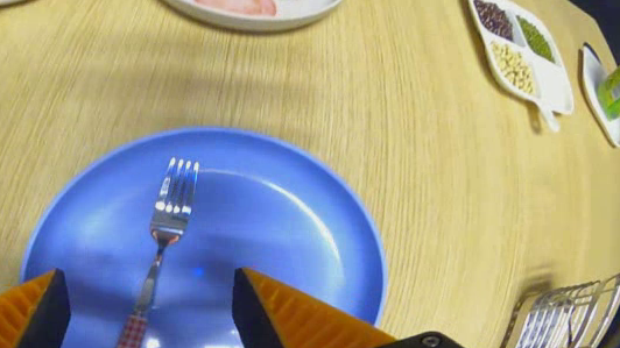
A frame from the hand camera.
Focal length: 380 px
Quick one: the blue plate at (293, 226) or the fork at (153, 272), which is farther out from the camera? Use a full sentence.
For the fork at (153, 272) versus the blue plate at (293, 226), the deeper object is the blue plate.
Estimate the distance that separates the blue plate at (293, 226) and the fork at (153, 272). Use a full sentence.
The straight-line distance between the blue plate at (293, 226) and the fork at (153, 272) is 8.7cm.
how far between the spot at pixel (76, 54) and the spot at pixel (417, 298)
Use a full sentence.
Measured in 3D, the distance from the spot at pixel (76, 54) to the spot at pixel (417, 298) is 32.6cm.
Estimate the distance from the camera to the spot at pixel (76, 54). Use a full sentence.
The camera depth at the spot at pixel (76, 54) is 23.1cm.
